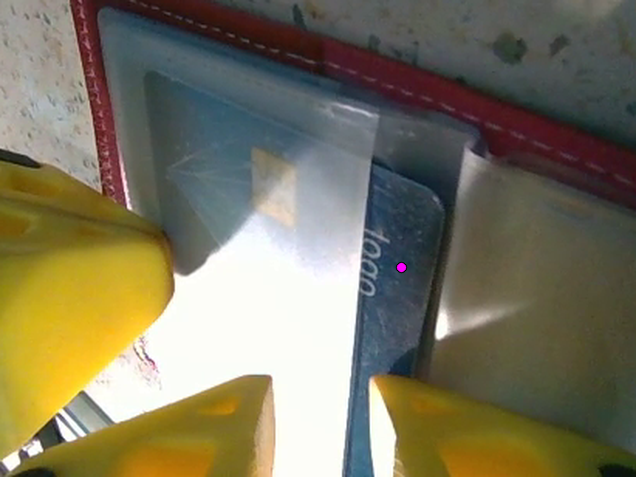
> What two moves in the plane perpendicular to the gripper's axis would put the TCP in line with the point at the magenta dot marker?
right: 1.0 centimetres / up: 2.6 centimetres
